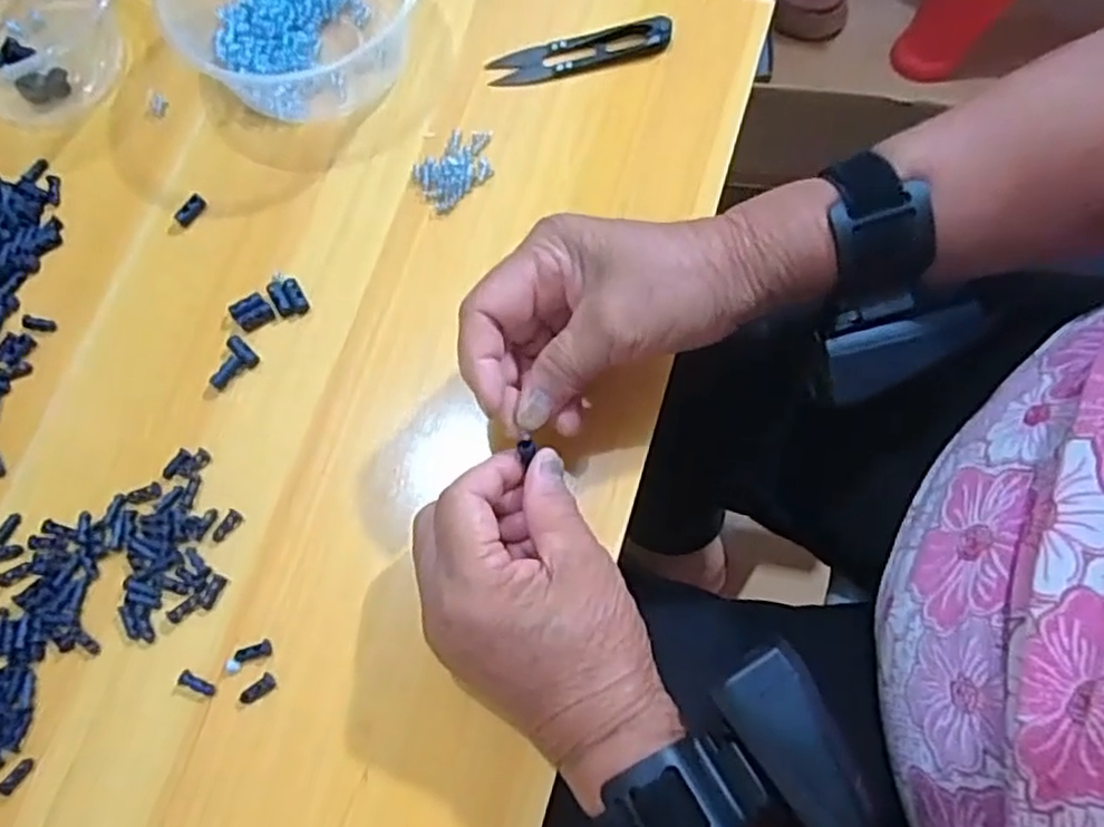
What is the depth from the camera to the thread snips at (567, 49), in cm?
42.3
